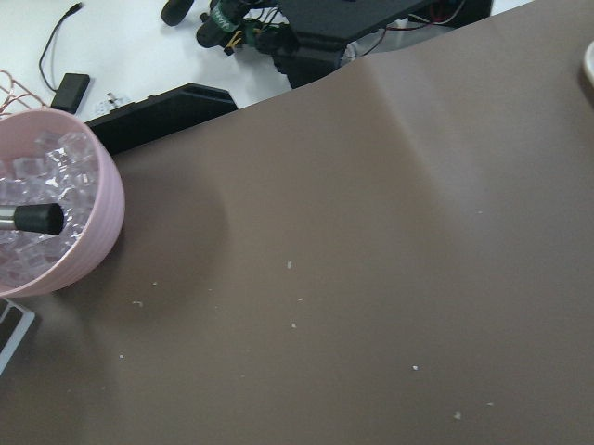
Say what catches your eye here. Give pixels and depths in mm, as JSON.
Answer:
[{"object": "pink bowl", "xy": [64, 223], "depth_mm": 438}]

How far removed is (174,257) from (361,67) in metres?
0.297

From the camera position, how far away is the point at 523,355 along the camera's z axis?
0.360m

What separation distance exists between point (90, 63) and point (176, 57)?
0.155 meters

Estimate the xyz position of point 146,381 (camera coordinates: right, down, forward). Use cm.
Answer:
(-14.8, 15.4, 42.3)

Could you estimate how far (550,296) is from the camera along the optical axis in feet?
1.215

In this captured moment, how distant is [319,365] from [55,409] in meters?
0.274

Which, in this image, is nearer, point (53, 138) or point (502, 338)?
point (502, 338)

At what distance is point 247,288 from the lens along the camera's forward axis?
43.3 cm

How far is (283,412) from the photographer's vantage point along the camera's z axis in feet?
1.269

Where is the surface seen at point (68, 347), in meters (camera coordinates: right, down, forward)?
(-0.241, 0.129, 0.454)

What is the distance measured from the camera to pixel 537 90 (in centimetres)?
43.5

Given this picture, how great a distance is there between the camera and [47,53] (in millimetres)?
737

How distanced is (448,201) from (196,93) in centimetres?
29.7

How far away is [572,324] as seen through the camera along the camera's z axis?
14.16 inches

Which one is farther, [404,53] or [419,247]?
[404,53]

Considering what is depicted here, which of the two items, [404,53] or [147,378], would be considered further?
[404,53]

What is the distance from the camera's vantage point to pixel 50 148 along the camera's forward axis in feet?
1.510
